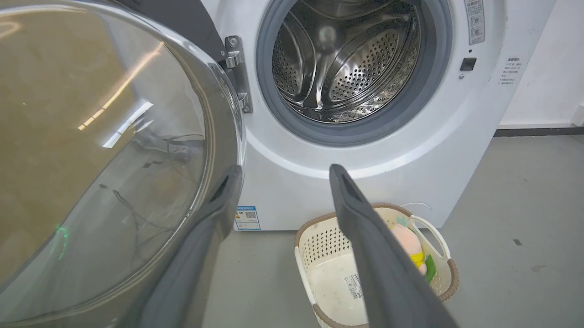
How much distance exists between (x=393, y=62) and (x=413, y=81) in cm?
25.9

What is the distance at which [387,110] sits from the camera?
1.548 feet

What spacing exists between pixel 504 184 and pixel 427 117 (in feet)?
2.080

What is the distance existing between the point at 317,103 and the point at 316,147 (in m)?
0.381

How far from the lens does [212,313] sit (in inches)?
20.66

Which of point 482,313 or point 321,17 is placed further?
point 321,17

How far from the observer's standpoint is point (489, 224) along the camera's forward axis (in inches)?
26.06

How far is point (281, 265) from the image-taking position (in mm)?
613

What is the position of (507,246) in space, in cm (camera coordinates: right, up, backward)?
(61.5, -25.3, -60.1)

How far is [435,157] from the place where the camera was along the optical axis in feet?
1.591

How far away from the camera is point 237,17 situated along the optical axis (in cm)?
35.8

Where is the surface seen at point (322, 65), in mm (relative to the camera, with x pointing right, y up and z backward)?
(109, 312, -752)

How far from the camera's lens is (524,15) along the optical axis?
1.042ft

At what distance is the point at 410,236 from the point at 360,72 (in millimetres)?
505

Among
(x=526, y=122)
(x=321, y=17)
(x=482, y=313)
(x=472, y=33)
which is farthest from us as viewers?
(x=526, y=122)

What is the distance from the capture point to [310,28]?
0.690m

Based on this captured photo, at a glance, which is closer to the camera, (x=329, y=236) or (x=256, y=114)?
(x=256, y=114)

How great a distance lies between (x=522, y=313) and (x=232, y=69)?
0.817 meters

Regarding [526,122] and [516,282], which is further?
[526,122]

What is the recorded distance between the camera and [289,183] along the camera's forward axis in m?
0.547

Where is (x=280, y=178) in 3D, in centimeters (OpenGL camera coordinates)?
(-2.3, -5.0, -53.7)

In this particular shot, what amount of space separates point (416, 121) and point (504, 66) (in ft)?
0.536

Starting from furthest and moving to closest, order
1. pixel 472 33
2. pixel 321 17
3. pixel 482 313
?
pixel 321 17
pixel 482 313
pixel 472 33
